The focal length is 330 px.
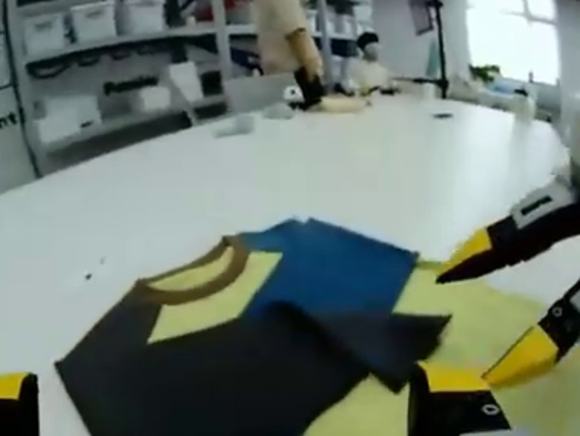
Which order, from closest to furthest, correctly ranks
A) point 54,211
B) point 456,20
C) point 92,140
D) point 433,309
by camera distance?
1. point 433,309
2. point 54,211
3. point 92,140
4. point 456,20

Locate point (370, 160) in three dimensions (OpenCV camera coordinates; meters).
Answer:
(0.167, -0.116, 0.649)

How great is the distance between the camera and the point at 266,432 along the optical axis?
17.2cm

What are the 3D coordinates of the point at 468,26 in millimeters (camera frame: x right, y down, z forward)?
(3187, -3106, 4181)

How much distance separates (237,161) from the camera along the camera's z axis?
0.666 meters

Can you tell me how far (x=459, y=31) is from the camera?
4329 millimetres

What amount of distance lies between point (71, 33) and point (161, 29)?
0.633m

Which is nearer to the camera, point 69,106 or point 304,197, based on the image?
point 304,197

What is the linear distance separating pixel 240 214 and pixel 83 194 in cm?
35.8

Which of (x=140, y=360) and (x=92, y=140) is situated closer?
(x=140, y=360)

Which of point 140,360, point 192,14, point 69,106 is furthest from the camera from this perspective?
point 192,14

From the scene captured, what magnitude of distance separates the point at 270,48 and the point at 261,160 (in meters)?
1.113

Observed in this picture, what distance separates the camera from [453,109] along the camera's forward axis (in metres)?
1.296

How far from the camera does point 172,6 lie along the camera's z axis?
238.7 centimetres

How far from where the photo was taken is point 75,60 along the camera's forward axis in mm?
1887

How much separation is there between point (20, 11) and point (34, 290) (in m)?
2.490

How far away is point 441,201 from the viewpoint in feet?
1.541

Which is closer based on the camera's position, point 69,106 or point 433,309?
point 433,309

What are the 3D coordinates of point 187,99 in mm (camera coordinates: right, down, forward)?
(-725, -888, 2216)

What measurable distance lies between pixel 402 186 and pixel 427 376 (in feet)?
1.528

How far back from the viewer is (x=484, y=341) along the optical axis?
0.231 m

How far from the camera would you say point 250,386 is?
20.5cm

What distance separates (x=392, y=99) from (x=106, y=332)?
1593 millimetres
